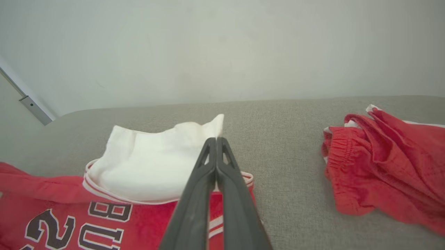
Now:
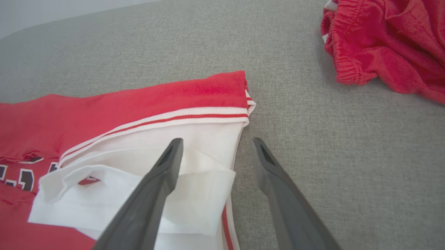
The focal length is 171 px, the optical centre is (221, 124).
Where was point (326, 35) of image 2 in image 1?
[327, 157]
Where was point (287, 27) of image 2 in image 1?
[293, 144]
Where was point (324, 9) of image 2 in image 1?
[324, 132]
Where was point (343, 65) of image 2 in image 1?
[340, 199]
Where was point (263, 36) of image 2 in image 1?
[272, 151]
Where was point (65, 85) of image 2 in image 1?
hidden
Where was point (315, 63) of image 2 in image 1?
[318, 184]
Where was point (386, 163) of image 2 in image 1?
out of view
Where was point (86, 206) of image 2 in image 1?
out of view
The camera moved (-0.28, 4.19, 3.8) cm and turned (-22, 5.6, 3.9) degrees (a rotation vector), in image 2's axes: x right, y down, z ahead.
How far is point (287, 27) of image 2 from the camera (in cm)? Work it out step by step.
In image 1: (293, 144)
Lens distortion: small
With the camera's turn undone = (293, 144) rotated by (22, -5.6, -3.9) degrees = (275, 73)
Parallax in y = 73 − 27 = 46 px
Pixels from centre = 73 − 124 = -51 px
Depth = (focal length × move down − pixels from centre × move ahead) ÷ parallax = (171 × 4.19 − (-51) × 3.8) ÷ 46 = (716.49 − (-193.8)) ÷ 46 = 910.29 ÷ 46 = 19.8 cm
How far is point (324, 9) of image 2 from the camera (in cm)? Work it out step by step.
In image 1: (324, 132)
Lens distortion: too large to triangulate
Depth ≈ 17.9 cm
